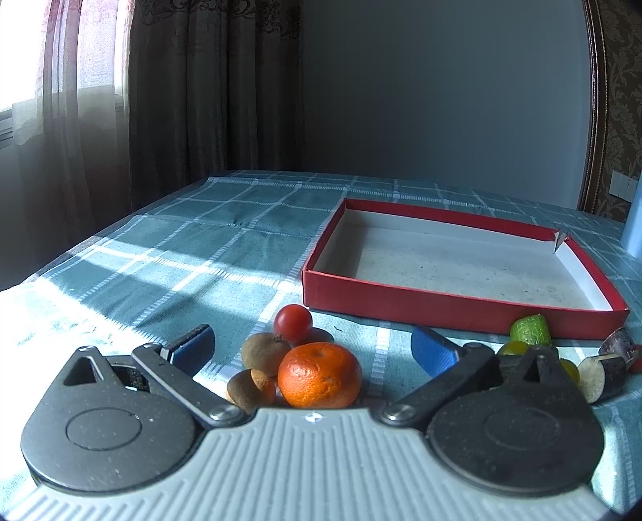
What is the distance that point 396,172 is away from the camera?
1.19 m

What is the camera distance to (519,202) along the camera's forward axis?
546 mm

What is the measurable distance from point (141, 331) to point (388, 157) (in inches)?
46.10

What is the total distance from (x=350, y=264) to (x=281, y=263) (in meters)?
0.07

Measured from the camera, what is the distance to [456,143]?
1012 mm

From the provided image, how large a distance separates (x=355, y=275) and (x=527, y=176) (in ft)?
3.47

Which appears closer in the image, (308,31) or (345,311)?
(345,311)

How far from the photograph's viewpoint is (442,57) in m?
0.89

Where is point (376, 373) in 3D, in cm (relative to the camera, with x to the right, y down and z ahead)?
(3.9, 7.4, 17.4)

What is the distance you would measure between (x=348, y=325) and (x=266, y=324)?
6.0 cm

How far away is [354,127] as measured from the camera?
118.6 centimetres

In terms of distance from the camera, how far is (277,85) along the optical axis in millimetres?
1081

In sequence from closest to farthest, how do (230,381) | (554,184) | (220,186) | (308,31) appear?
(230,381) → (220,186) → (554,184) → (308,31)

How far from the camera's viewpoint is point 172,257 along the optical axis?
300 mm

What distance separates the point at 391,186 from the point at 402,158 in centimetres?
65.9

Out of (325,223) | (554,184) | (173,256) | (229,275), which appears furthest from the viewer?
(554,184)

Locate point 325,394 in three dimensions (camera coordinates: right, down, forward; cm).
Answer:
(0.6, 6.7, 13.3)

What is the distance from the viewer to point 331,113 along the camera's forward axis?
1.20 metres

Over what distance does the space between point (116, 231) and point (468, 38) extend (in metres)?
1.26

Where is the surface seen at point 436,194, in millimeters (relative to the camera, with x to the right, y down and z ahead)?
(238, -116, 539)

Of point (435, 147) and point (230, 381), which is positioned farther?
point (435, 147)

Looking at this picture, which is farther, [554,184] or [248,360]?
[554,184]

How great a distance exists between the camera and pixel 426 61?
92.9cm
